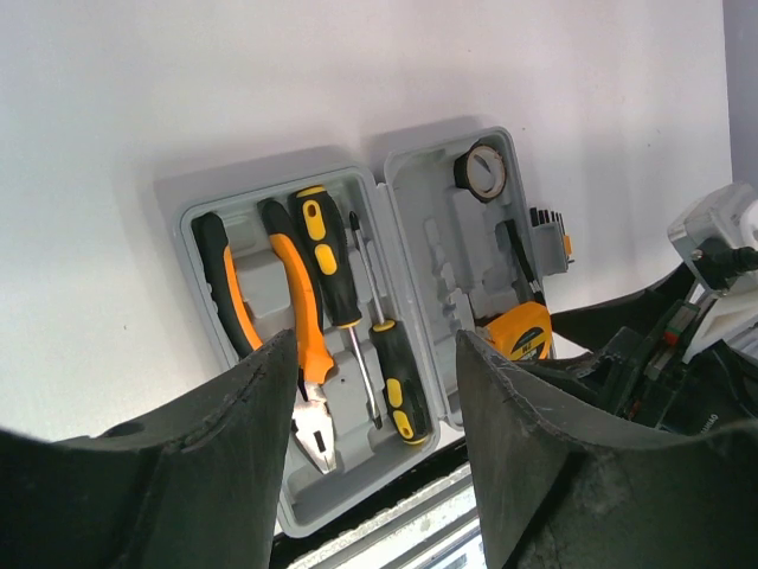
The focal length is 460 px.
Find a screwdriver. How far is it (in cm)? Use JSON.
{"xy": [404, 391], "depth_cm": 29.6}
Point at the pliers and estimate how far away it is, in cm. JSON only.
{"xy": [312, 420], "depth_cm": 26.8}
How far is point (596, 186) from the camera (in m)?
0.44
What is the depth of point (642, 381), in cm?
22.9
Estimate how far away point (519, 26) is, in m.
0.38
